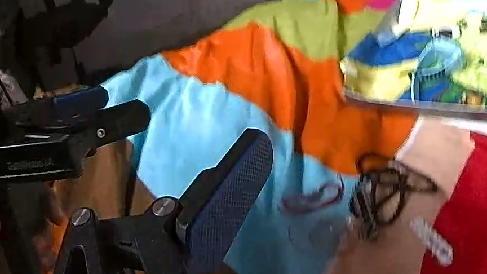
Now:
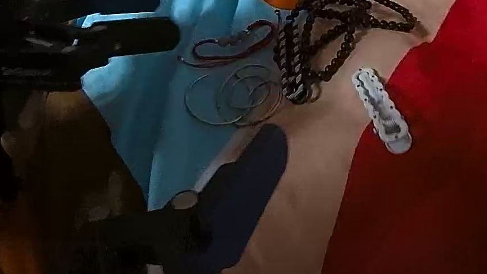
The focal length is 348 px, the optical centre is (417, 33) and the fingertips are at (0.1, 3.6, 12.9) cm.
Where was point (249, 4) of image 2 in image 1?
[314, 167]
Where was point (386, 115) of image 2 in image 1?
[437, 244]
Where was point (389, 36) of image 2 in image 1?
[425, 197]
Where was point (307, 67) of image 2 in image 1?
[376, 217]
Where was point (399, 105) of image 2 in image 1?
[444, 238]
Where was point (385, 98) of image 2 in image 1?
[434, 234]
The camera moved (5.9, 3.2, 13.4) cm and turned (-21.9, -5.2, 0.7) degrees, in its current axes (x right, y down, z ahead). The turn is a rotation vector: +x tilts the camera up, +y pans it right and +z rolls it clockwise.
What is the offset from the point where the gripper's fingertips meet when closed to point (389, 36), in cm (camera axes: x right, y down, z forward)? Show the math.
Match in image 1: (425, 197)
Lens distortion: noticeable, but triangulation still works here
Corrected for the turn = (425, 197) rotated by (21.9, 5.2, -0.7) degrees = (456, 53)
Disparity in x = 456 − 389 = 67 px
Pixels from centre = 456 − 417 = 39 px
Depth = (focal length × move right − pixels from centre × move ahead) / disparity = (348 × 5.9 − 39 × 13.4) / 67 = (2053.2 − 522.6) / 67 = 1530.6 / 67 = 22.8 cm
Right of the camera = (x − centre x) × depth / focal length = (389 − 417) × 22.8 / 348 = -1.8 cm
Down from the camera = (y − centre y) × depth / focal length = (36 − 33) × 22.8 / 348 = 0.2 cm
Offset = (right, down, depth) − fingertips = (-1.8, 0.2, 22.8) − (0.1, 3.6, 12.9) = (-1.9, -3.4, 9.9) cm
Would the fingertips close on that exact spot? no
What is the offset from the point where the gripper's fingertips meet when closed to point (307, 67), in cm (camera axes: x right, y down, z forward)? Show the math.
Match in image 1: (376, 217)
Lens distortion: noticeable, but triangulation still works here
Corrected for the turn = (376, 217) rotated by (21.9, 5.2, -0.7) degrees = (412, 69)
Disparity in x = 412 − 307 = 105 px
Pixels from centre = 412 − 417 = -5 px
Depth = (focal length × move right − pixels from centre × move ahead) / disparity = (348 × 5.9 − (-5) × 13.4) / 105 = (2053.2 − (-67)) / 105 = 2120.2 / 105 = 20.2 cm
Right of the camera ≈ -6.6 cm
Down from the camera ≈ 2.1 cm
Offset = (right, down, depth) − fingertips = (-6.6, 2.1, 20.2) − (0.1, 3.6, 12.9) = (-6.7, -1.5, 7.3) cm
Would the fingertips close on that exact spot? no
